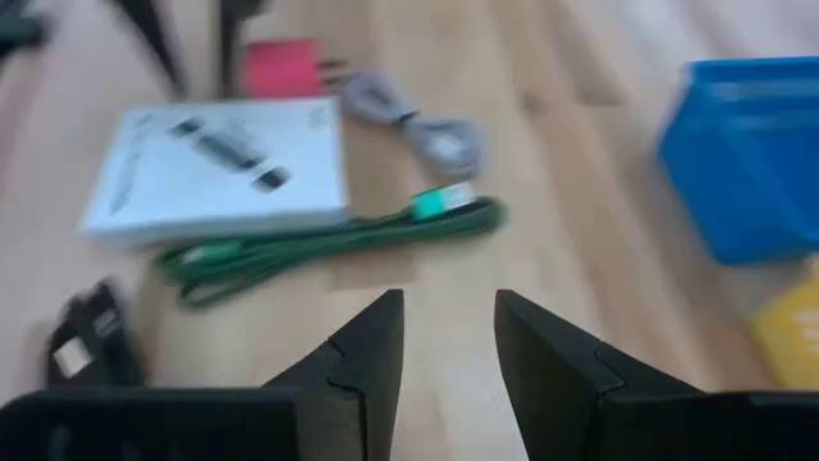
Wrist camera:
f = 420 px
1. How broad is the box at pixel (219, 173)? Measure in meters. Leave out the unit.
0.119
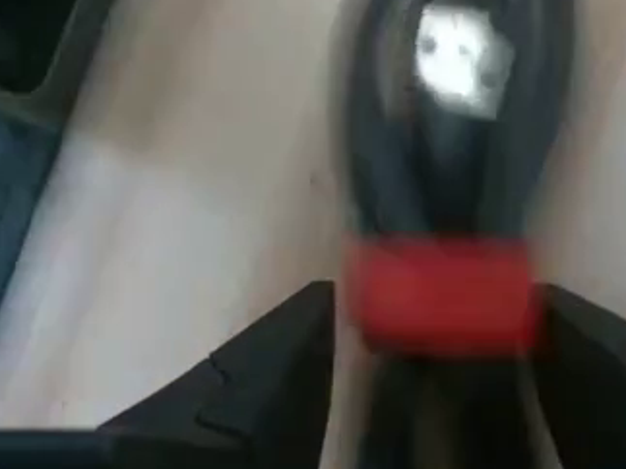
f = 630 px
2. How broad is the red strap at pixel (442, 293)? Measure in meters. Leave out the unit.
0.017
